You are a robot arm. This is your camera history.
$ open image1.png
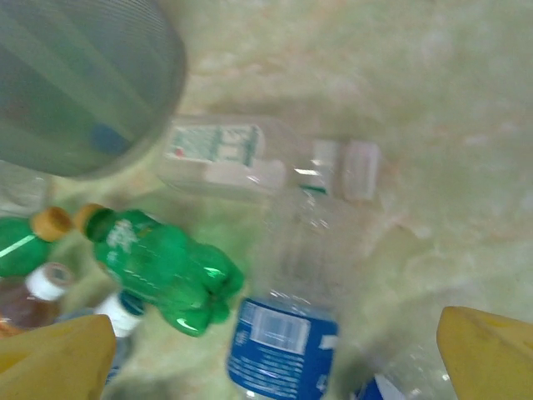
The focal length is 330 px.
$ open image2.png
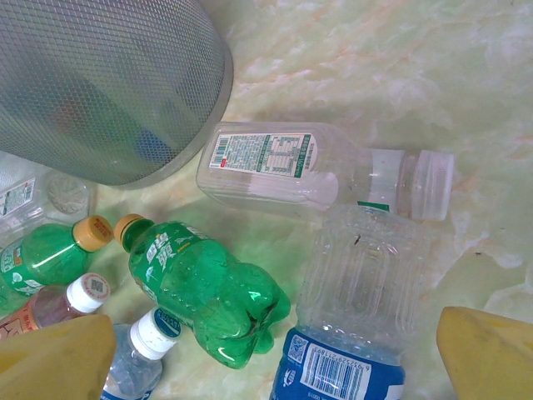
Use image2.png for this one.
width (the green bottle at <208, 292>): 5.2 cm
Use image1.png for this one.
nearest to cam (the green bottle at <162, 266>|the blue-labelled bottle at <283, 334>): the blue-labelled bottle
